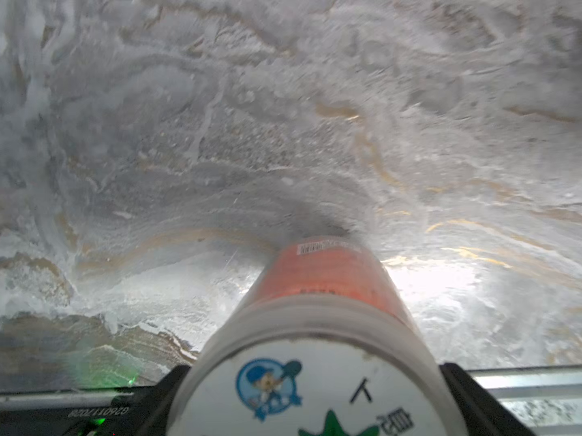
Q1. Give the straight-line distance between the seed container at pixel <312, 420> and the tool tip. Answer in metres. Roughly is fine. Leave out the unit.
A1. 0.04

